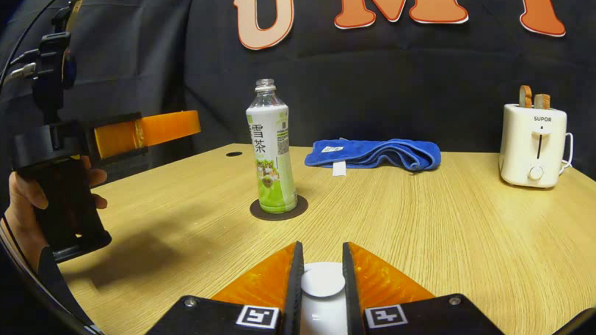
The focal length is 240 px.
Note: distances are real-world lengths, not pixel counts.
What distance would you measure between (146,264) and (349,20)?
0.743 m

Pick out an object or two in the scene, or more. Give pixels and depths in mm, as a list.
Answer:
- light wood-grain table [450, 226]: 249 mm
- black cloth wall [406, 72]: 499 mm

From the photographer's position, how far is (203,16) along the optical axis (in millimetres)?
781

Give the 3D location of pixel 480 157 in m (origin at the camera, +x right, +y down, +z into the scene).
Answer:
(0.453, -0.014, 0.456)

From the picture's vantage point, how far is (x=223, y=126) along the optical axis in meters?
0.912

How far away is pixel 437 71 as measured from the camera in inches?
17.83

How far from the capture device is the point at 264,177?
0.339 m

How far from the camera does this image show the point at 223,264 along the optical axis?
0.794 ft

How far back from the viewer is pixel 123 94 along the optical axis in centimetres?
73.3

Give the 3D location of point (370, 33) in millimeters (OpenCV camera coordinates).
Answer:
(184, -398, 499)

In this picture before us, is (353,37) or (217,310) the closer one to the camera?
(217,310)

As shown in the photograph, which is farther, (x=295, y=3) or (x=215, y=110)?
(x=215, y=110)

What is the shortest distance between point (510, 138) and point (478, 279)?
30.5 centimetres

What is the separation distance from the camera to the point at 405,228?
0.900 feet

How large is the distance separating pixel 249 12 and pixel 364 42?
18.43 inches

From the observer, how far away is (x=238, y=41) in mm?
725

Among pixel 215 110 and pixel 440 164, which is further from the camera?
pixel 215 110

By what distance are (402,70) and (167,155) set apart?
937mm
